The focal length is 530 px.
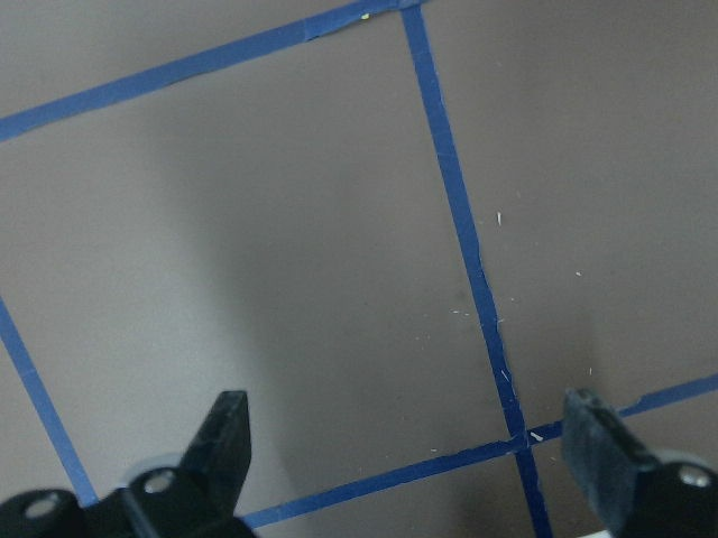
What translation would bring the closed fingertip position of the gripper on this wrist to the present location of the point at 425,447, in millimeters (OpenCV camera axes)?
(21, 61, 130)

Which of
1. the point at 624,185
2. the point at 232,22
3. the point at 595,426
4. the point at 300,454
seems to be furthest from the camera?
the point at 300,454

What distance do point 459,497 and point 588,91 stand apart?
8.90 inches

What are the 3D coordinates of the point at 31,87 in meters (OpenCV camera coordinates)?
(-0.159, -0.085, 0.247)

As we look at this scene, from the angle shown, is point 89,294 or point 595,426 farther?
point 89,294

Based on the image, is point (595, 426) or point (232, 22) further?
point (232, 22)

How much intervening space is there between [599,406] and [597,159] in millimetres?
168

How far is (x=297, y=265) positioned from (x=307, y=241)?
0.013 meters

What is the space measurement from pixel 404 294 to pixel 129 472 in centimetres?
18.1

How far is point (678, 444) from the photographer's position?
29.3 centimetres

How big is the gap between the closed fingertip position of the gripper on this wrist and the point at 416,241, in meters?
0.120

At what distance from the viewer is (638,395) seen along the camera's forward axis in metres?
0.286

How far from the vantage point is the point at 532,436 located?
29.0 centimetres

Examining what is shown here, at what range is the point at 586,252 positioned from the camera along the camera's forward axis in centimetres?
27.0

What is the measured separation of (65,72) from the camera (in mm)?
245

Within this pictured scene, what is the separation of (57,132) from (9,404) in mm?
147

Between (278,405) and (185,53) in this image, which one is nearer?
(185,53)

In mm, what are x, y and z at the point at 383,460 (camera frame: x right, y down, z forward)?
(8, 107, 290)

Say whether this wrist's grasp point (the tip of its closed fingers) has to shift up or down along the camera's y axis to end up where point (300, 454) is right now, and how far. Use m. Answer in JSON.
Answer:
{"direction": "down", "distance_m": 0.064}

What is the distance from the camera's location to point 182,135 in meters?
0.253

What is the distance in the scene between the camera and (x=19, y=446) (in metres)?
0.284

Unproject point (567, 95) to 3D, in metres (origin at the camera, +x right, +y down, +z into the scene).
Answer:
(0.097, -0.083, 0.254)

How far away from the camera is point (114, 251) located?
0.264 metres

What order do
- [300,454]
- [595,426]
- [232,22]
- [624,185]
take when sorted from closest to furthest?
[595,426]
[232,22]
[624,185]
[300,454]

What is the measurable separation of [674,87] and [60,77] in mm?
294

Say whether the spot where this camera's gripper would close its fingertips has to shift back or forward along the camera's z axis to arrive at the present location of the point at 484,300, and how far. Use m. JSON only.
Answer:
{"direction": "forward", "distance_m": 0.114}

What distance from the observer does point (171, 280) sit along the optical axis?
10.53 inches
